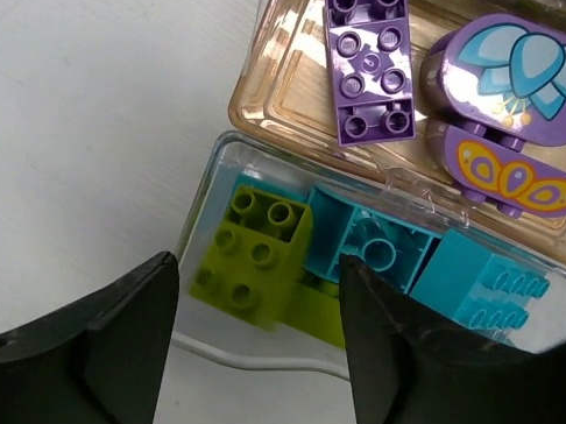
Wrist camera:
Would a 5 cm advance of the TCP along its approach vector fall short of the containers seen at 284,57? (Y/N)
Answer:
Y
What forward distance along the gripper's axis separates the fingertips from the lime brick seen at 255,256, in cm?
Answer:
Approximately 1.3 cm
Is the gripper's aim off the containers seen at 284,57 by no more than 0.7 cm? (Y/N)
Answer:
N
Hey, is the hand aimed at the lime brick seen at 255,256 to within about 3 cm? (Y/N)
Answer:
Y
